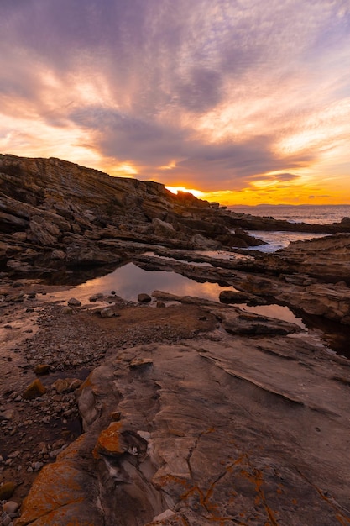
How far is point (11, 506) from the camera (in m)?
5.980
